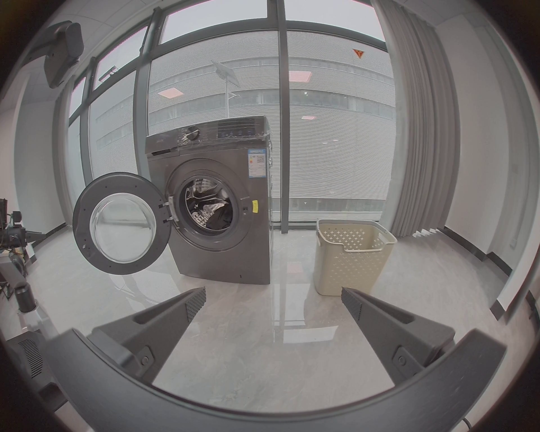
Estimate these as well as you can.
Prompt: depth of the surface at <246, 179>
Write numbers in words.
Response: Five hundred sixty-five millimetres

Prompt: depth of the surface at <300, 84>
Write numbers in words.
Response: Nine hundred nine millimetres

Prompt: depth of the surface at <260, 246>
Write numbers in words.
Response: Six hundred seventy-eight millimetres

Prompt: depth of the surface at <317, 112>
Write numbers in words.
Response: Nine hundred ninety-seven millimetres

